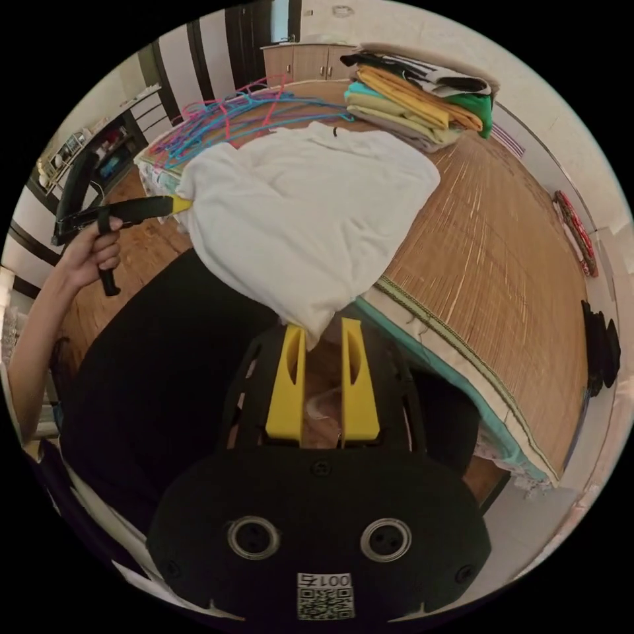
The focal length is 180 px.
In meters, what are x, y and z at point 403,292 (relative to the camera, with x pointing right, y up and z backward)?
(0.093, 0.032, -0.185)

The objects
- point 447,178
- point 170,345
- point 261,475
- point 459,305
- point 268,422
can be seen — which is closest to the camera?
point 261,475

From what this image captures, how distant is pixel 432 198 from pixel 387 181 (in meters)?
0.10

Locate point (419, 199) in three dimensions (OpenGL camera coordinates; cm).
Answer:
(13.5, 16.1, -18.9)

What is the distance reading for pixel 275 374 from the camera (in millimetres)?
79

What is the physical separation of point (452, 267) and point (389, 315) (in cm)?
12.1

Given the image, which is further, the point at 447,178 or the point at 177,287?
the point at 447,178

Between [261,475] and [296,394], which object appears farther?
[296,394]

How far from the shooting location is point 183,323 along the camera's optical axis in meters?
0.15

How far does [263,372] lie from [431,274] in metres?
0.21

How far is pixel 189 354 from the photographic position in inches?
5.57

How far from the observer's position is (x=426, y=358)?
174mm

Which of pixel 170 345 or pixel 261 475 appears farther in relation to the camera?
pixel 170 345

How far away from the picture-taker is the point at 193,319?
14.9 cm

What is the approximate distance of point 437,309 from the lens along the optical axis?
0.18 metres

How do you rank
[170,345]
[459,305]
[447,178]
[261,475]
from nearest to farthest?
1. [261,475]
2. [170,345]
3. [459,305]
4. [447,178]

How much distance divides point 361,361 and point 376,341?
1.7 centimetres

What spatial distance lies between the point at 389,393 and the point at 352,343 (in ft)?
0.11

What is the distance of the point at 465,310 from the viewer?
0.602 feet

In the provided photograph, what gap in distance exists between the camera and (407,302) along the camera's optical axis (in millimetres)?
182

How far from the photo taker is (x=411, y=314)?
7.12 inches

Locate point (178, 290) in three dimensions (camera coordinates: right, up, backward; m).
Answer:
(-0.140, 0.032, -0.154)

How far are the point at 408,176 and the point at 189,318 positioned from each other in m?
0.32
